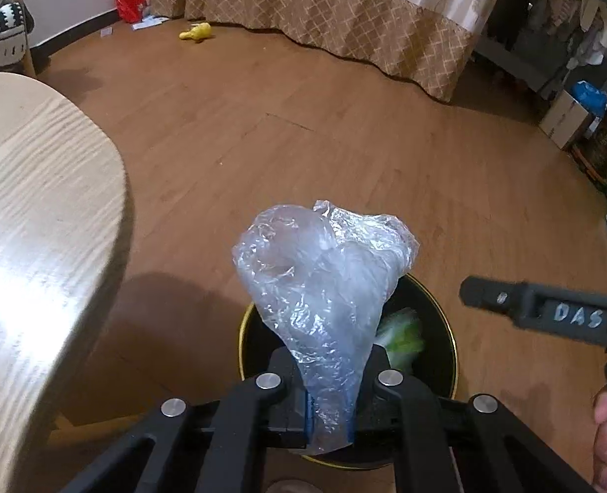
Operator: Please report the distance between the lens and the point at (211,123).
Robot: 836 millimetres
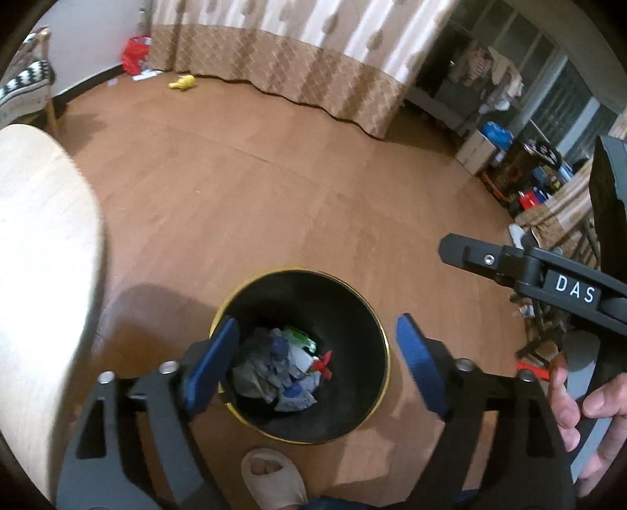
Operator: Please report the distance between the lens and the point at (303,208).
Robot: 782 millimetres
